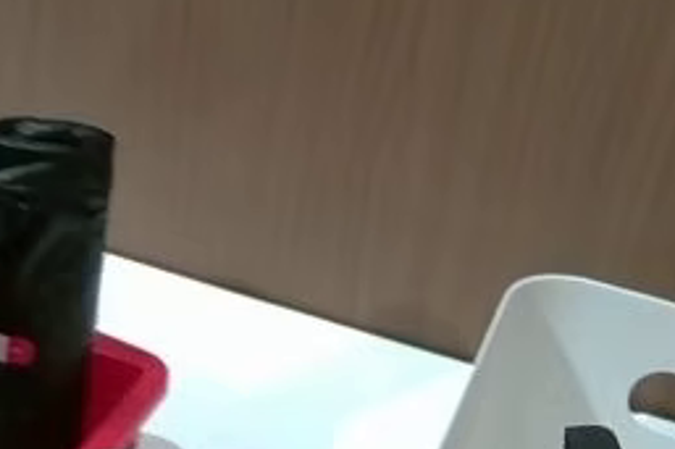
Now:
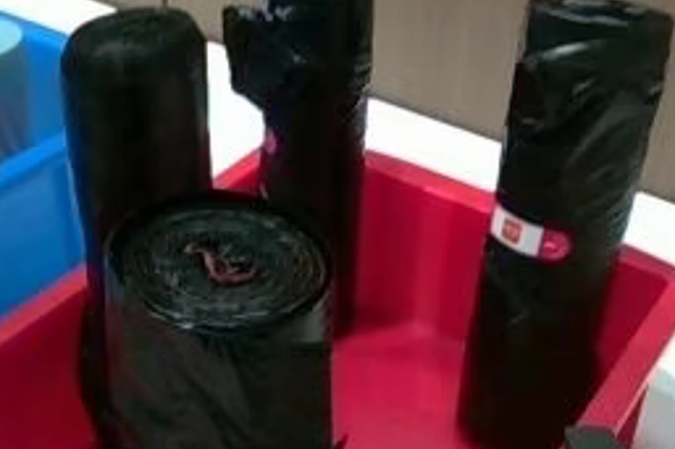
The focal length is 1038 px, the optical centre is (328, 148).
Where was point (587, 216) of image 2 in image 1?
[47, 322]
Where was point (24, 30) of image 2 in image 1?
out of view
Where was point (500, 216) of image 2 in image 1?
out of view
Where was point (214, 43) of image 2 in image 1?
out of view
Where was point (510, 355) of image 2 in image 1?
out of view
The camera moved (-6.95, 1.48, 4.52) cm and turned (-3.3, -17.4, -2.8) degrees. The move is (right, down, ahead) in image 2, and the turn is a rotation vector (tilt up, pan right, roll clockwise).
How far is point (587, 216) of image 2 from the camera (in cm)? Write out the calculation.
In image 1: (47, 322)
Lens distortion: small
Corrected for the turn = (47, 322) rotated by (3.3, 17.4, 2.8) degrees = (363, 250)
Parallax in x = 363 − 587 = -224 px
Pixels from centre = 363 − 328 = 35 px
Depth = (focal length × move right − pixels from centre × move ahead) ÷ parallax = (1038 × (-6.95) − 35 × 4.52) ÷ (-224) = (-7214.1 − 158.2) ÷ (-224) = -7372.3 ÷ (-224) = 32.9 cm
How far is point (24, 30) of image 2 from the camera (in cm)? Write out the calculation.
In image 1: out of view, so can't triangulate
Estimated depth ≈ 49.5 cm
